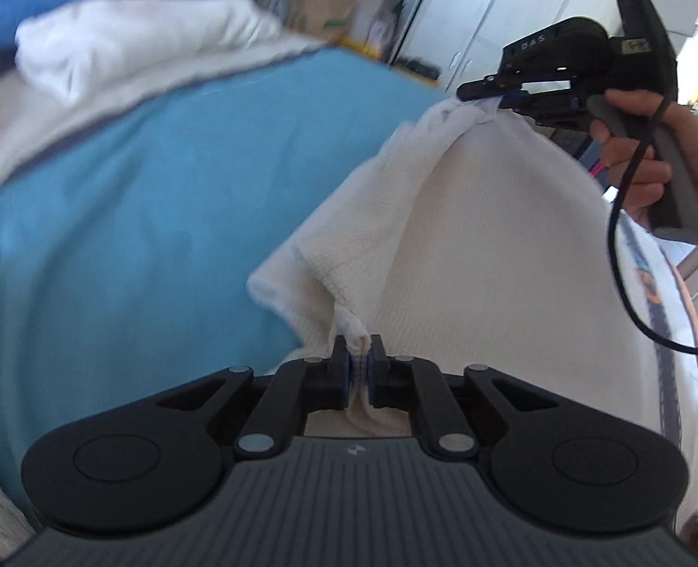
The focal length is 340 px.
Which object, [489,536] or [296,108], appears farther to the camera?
[296,108]

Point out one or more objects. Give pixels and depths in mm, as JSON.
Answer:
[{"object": "blue bedspread", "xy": [134, 202], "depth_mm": 199}]

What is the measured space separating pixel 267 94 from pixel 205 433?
1.252 ft

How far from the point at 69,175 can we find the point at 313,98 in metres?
0.29

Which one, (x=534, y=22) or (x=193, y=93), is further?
(x=534, y=22)

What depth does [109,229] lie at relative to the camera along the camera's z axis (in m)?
0.18

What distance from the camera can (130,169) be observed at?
8.49 inches

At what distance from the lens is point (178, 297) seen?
17.2 centimetres

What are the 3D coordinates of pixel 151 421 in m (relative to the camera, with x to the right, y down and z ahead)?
(-0.045, 0.032, 0.064)

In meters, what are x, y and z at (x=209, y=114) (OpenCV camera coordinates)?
(-0.138, -0.164, 0.286)

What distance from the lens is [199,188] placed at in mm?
227

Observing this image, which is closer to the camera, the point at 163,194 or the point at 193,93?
the point at 163,194

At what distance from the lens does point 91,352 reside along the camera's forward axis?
13.2cm

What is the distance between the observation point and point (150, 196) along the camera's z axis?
208 mm

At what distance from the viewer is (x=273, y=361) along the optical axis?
0.555ft

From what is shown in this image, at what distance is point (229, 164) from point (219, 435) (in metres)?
0.23

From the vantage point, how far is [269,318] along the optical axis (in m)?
0.18

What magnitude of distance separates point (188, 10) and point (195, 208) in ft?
1.03
